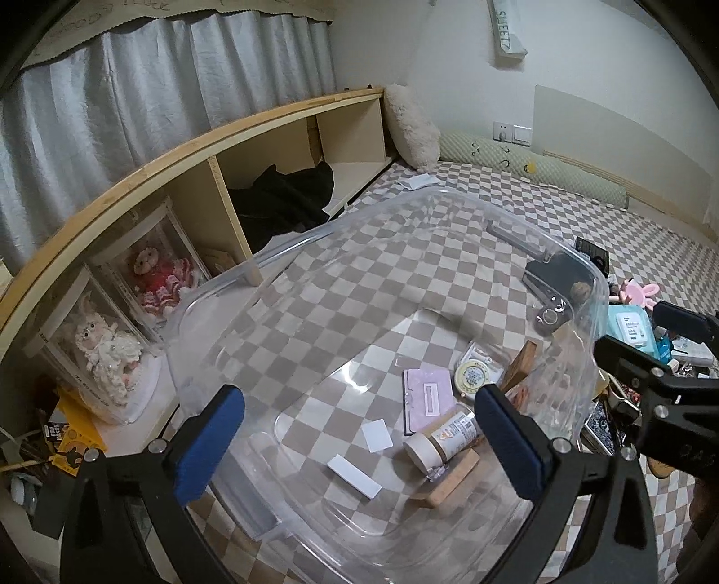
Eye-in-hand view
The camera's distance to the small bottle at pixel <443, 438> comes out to 255 millimetres.
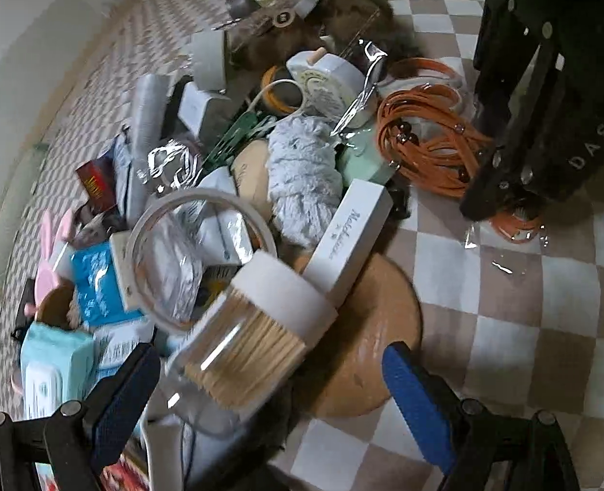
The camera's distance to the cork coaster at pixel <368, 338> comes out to 140 millimetres.
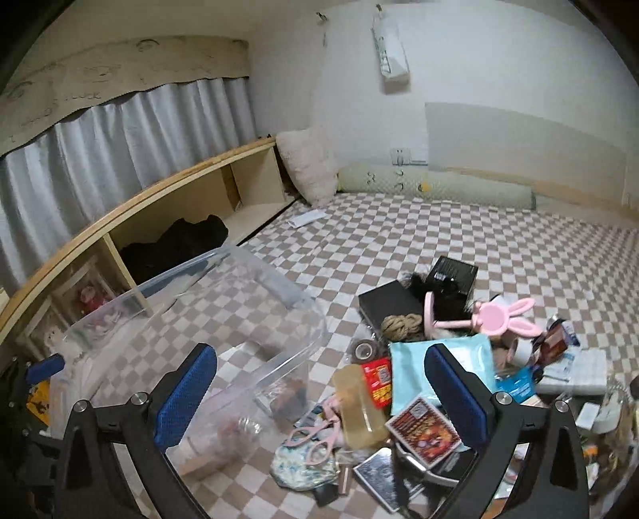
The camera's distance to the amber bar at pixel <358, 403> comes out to 270 millimetres.
